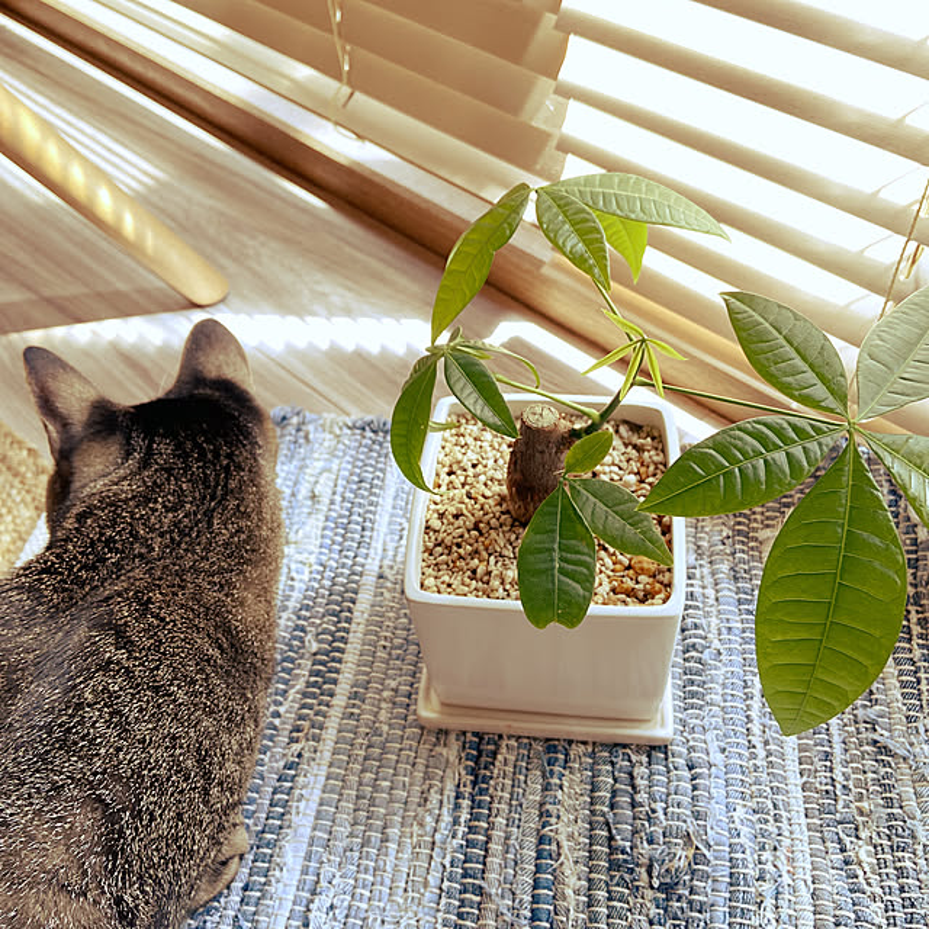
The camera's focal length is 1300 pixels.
line length the white ceramic pot near <552, 656> to pixel <579, 304> (inches): 12.0
depth of the white ceramic pot near <552, 656> (inches): 24.7
depth to the pot saucer near <545, 720> (inches): 27.1
the green leaf near <831, 597> or pixel <552, 788> in front: green leaf near <831, 597>
pixel <735, 498> depth (inches): 18.9
3D dist the green leaf near <831, 597> to pixel <494, 733> (inches): 10.8
